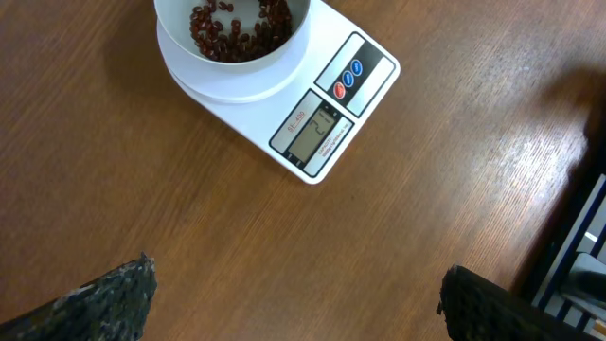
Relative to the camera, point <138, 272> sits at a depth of 3.4 in.
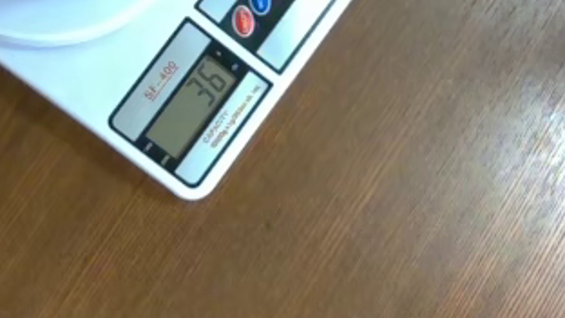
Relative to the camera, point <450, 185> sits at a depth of 13.2 in.
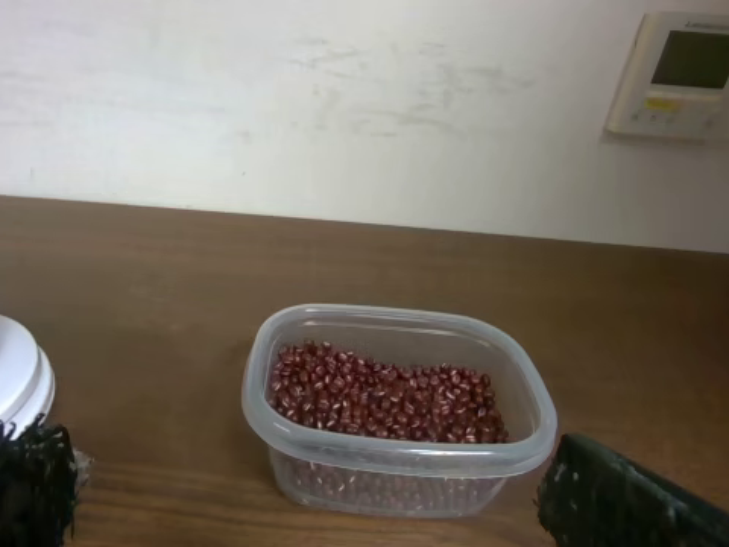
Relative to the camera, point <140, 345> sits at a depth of 14.5 in.
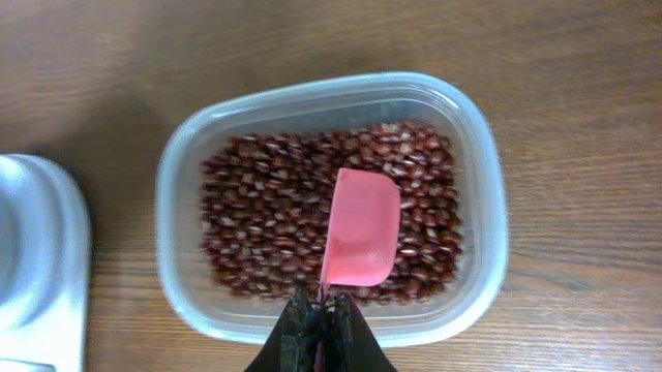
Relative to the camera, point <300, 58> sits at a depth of 9.6 in.
